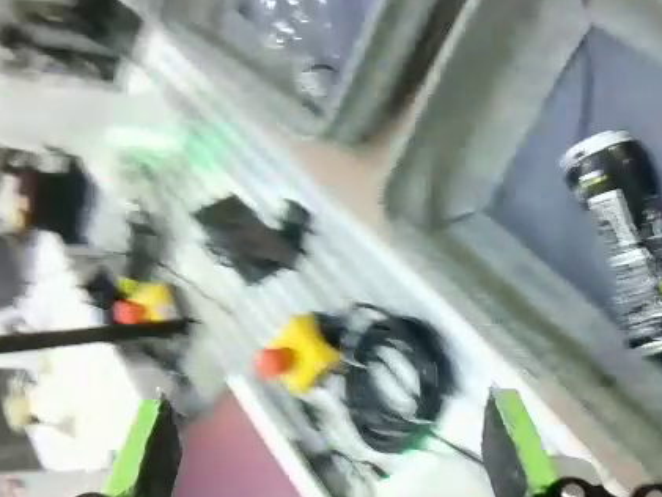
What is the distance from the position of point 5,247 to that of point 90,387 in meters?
3.00

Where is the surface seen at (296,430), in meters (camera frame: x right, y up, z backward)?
(-0.047, -0.252, -0.766)

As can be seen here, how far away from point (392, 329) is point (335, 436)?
184 millimetres

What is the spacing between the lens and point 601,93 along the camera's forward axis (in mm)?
347

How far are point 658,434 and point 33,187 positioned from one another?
2.40 m

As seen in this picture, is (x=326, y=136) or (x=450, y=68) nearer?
(x=450, y=68)

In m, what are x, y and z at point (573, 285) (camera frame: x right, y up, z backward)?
(0.168, -0.025, -0.373)

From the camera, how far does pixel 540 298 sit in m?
0.39

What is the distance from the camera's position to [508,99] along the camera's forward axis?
389 mm

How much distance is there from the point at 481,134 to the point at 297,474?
1.700 feet

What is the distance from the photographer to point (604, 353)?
35.1 centimetres

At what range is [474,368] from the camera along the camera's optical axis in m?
0.59

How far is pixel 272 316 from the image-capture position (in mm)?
794

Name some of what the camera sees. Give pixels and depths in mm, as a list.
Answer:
- black-and-silver can [629,244]: 303 mm
- Can basket [455,143]: 405 mm

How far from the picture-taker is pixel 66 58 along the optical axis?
2.34 meters

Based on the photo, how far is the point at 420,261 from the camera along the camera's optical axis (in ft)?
1.23

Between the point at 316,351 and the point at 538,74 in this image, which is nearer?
the point at 538,74

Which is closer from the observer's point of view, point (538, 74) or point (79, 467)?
point (538, 74)
